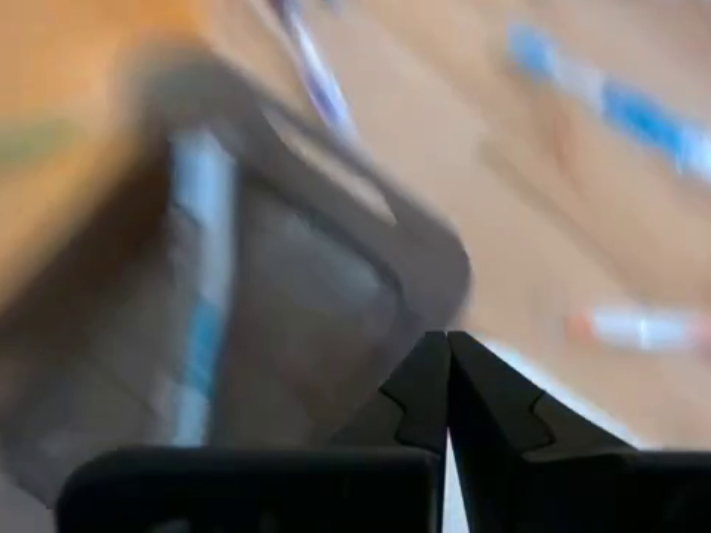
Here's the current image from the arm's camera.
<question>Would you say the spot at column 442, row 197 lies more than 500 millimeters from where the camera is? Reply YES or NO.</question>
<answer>NO</answer>
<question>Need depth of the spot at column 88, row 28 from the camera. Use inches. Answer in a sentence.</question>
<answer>The camera is separated from the spot at column 88, row 28 by 9.8 inches.</answer>
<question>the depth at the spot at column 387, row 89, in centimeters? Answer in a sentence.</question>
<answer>The range from the camera to the spot at column 387, row 89 is 25.3 centimeters.</answer>
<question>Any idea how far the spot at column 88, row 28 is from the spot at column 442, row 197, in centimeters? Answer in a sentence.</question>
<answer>The Euclidean distance from the spot at column 88, row 28 to the spot at column 442, row 197 measures 19.4 centimeters.</answer>
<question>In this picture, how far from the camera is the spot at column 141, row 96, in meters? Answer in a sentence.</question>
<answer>From where the picture was taken, the spot at column 141, row 96 is about 0.246 meters away.</answer>
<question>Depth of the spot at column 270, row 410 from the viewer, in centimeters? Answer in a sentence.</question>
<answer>In this image, the depth of the spot at column 270, row 410 is roughly 22.7 centimeters.</answer>
